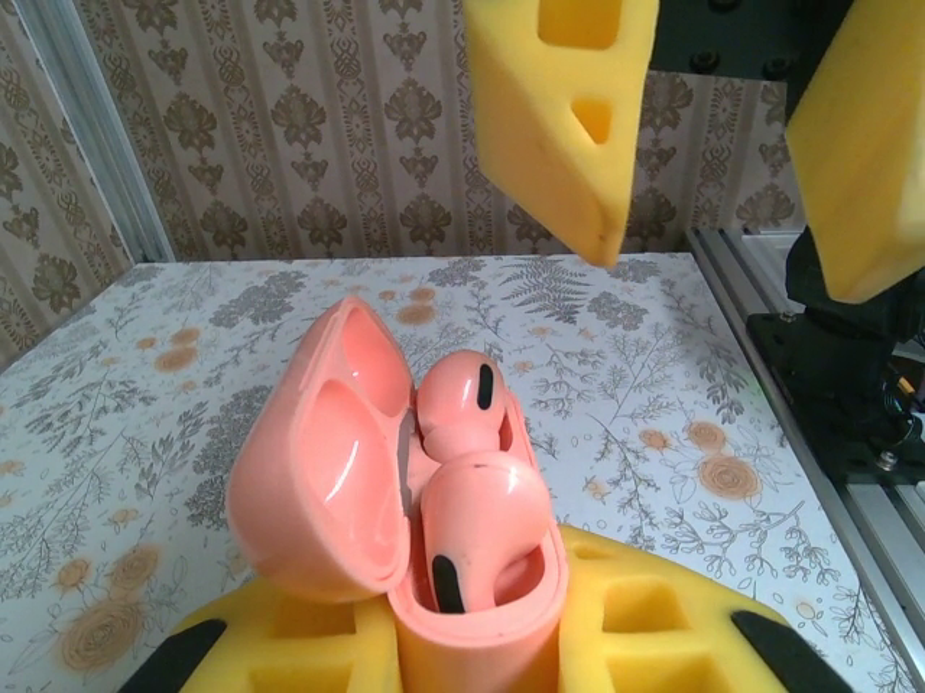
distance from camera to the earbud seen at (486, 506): 2.9 inches
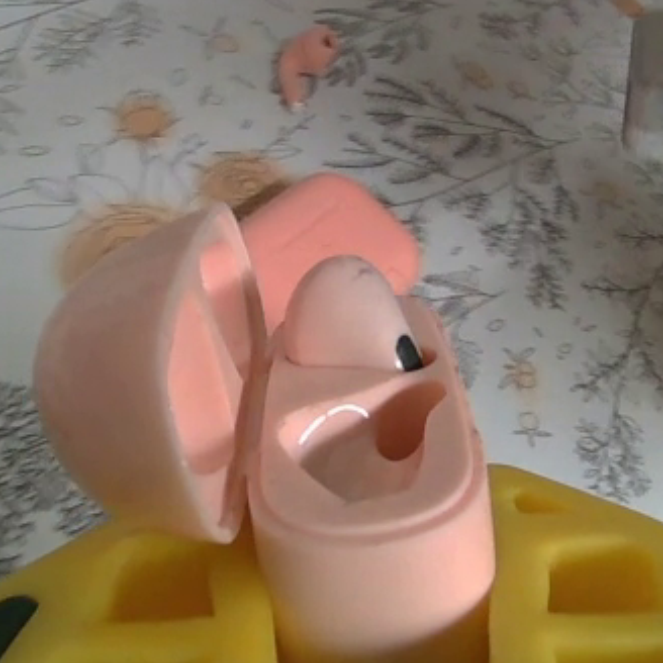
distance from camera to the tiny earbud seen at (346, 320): 3.2 inches
